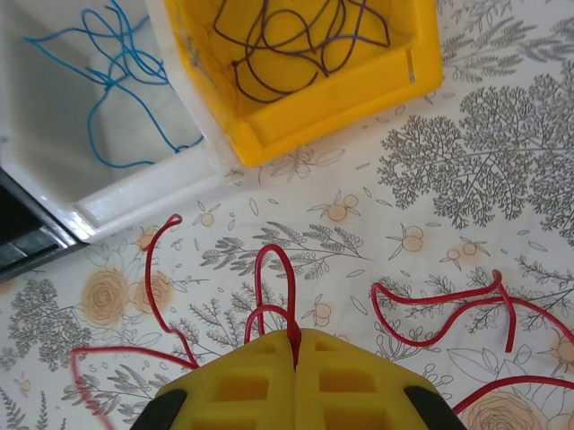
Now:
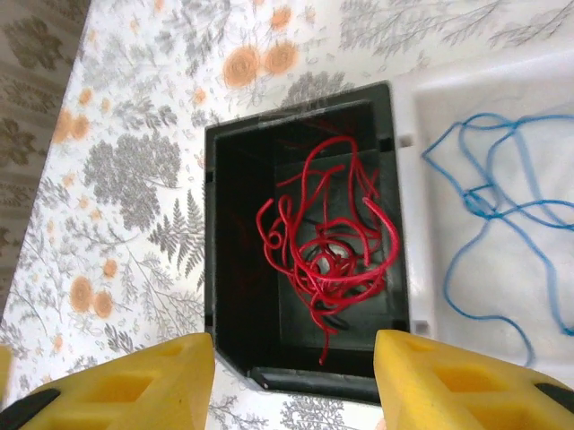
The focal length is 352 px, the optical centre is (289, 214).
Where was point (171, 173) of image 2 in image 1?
out of view
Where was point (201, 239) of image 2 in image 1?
out of view
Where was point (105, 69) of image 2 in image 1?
out of view
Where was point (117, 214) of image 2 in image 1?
out of view
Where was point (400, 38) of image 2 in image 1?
out of view
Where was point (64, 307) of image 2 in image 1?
out of view
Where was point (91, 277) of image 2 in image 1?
out of view
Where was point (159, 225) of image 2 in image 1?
out of view
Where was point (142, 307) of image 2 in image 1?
out of view
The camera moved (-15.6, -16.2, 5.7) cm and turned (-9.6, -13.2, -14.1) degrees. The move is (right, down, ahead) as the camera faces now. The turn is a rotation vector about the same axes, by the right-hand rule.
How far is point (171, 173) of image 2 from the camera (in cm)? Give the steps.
Match in image 1: out of view, so can't triangulate
Depth by eye: about 34.8 cm
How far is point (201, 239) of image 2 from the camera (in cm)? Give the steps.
Match in image 1: out of view, so can't triangulate
Depth by eye: about 32.2 cm
